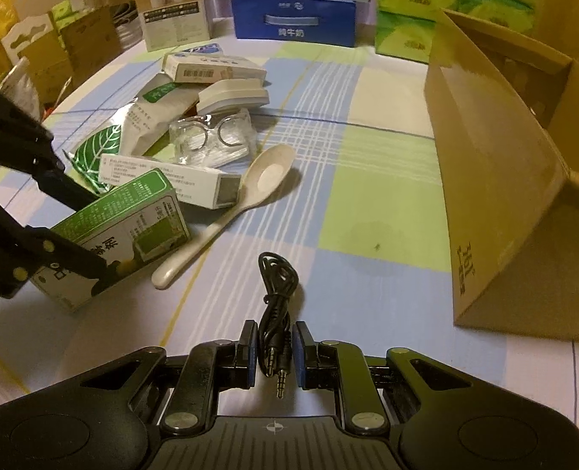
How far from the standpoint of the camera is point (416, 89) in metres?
0.385

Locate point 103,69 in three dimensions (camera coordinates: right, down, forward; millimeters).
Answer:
(-362, -336, 494)

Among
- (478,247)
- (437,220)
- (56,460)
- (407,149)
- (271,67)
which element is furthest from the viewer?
(271,67)

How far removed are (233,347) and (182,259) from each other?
128 millimetres

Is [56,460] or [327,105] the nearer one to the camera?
[56,460]

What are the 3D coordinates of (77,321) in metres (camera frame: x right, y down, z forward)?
(-0.152, 0.060, 0.187)

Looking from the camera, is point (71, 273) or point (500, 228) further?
point (71, 273)

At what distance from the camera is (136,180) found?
193 millimetres

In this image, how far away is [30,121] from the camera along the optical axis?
0.144 metres

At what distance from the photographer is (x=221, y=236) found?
23.3 centimetres

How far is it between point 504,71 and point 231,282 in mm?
415

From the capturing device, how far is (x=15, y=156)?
0.134 meters

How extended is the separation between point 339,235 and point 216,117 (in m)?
0.175

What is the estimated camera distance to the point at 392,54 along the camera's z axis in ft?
1.492

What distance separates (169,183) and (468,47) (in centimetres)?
24.2

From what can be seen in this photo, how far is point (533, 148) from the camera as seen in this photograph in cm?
10.7

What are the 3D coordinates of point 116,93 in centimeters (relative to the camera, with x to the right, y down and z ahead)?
(-26.8, -22.9, 41.6)

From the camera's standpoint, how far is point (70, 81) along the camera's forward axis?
88.8cm

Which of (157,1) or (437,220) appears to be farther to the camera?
(157,1)

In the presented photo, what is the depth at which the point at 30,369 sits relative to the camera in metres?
0.159

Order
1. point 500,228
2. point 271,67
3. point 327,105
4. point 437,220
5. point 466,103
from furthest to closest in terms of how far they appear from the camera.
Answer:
point 271,67 > point 327,105 > point 437,220 > point 466,103 > point 500,228

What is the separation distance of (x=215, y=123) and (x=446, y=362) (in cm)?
28.3

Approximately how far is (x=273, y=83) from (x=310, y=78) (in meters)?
0.052
